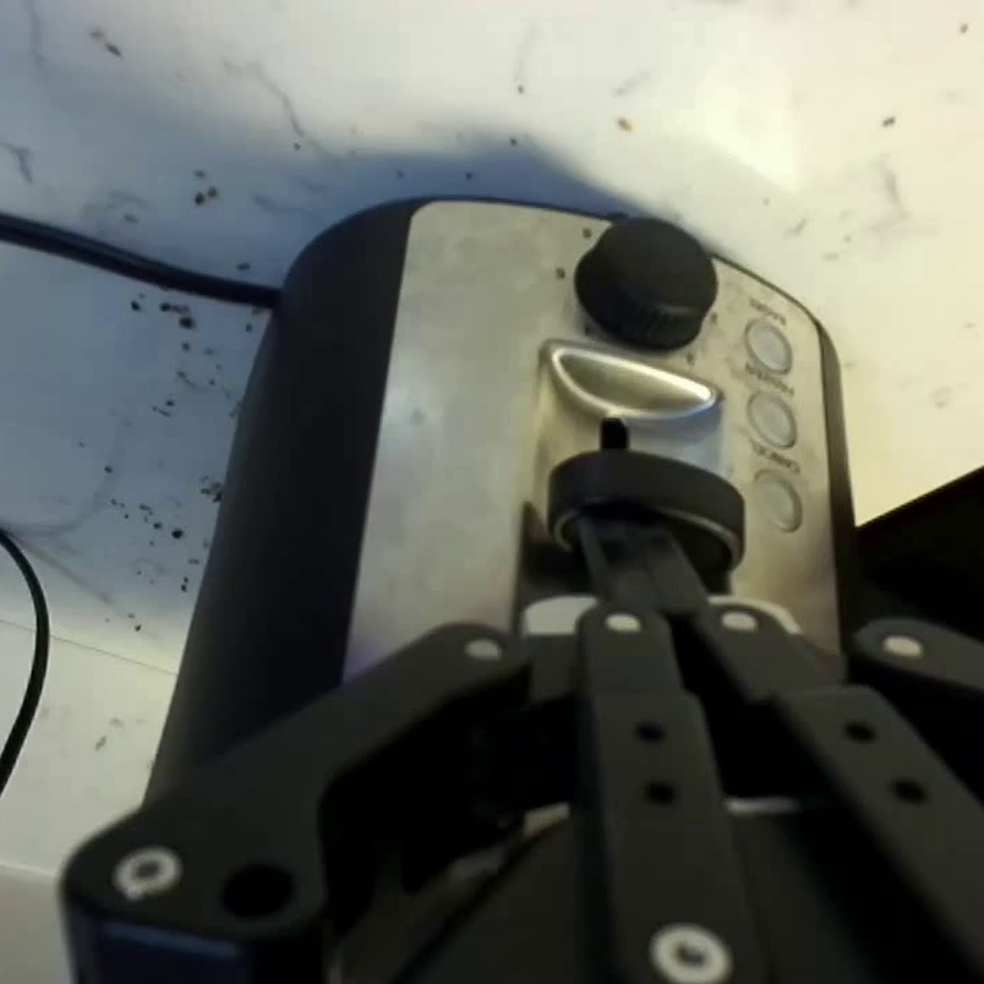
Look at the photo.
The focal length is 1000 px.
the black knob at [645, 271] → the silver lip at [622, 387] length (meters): 0.03
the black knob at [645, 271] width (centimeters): 3
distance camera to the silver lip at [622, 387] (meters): 0.22
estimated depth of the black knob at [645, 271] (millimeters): 218
